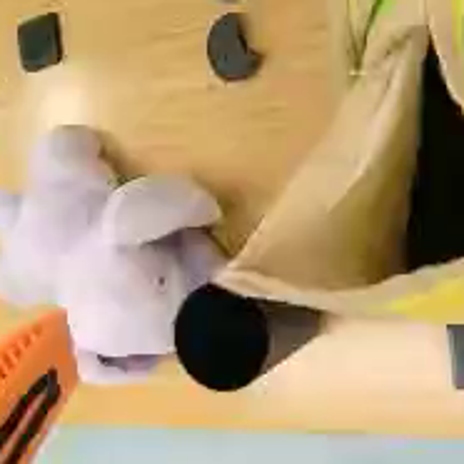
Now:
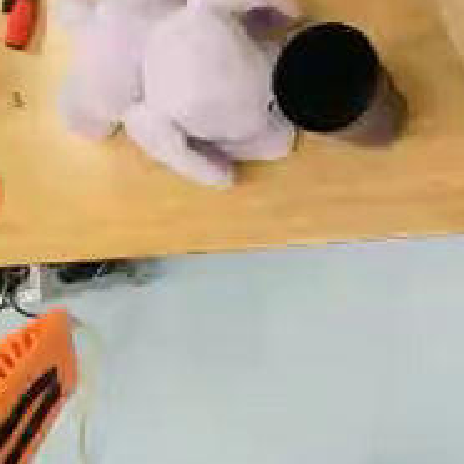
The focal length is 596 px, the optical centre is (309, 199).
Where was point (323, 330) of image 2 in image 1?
hidden
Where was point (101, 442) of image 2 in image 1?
out of view
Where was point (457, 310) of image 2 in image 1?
hidden
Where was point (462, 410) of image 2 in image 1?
out of view
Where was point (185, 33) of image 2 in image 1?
[94, 273]
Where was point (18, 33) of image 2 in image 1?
out of view
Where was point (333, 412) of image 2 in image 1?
out of view
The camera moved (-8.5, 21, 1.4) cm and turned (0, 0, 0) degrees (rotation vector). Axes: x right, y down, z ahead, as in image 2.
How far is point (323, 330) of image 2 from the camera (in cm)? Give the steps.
In image 1: hidden, so can't triangulate
Depth ≈ 137.5 cm
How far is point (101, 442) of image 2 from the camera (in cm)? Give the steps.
In image 1: out of view, so can't triangulate
Depth ≈ 154.5 cm
